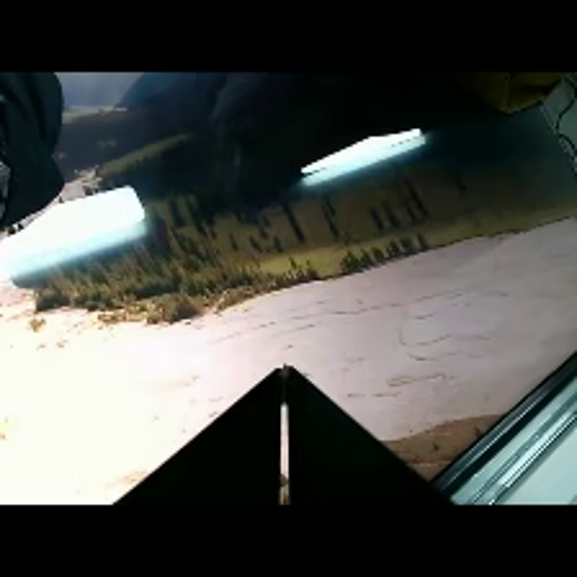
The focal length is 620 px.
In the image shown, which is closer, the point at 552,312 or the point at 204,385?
the point at 204,385

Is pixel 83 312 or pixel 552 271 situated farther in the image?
pixel 552 271

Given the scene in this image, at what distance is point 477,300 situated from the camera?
2.697ft

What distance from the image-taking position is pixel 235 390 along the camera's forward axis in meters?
0.607

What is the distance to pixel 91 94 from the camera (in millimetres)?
659

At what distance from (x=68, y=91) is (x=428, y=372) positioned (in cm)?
51.0

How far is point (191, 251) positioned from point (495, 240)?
0.469 m

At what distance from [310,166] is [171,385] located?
0.339 meters

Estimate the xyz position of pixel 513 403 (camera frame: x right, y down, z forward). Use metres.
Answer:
(0.310, 0.134, 0.786)

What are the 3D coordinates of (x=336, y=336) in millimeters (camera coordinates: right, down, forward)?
(74, 42, 691)

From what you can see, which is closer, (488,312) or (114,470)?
(114,470)

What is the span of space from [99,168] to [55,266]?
0.401 feet

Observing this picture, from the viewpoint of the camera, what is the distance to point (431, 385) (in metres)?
0.730

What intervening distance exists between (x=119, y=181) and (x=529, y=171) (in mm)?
664

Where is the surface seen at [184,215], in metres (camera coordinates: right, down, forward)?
(-0.091, -0.088, 0.658)

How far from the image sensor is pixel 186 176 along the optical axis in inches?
26.66

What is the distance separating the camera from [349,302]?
0.717m

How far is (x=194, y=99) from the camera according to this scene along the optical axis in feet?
2.371

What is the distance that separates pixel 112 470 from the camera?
1.722 feet

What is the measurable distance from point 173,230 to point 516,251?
20.57 inches

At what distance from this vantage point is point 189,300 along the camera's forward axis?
62.2cm
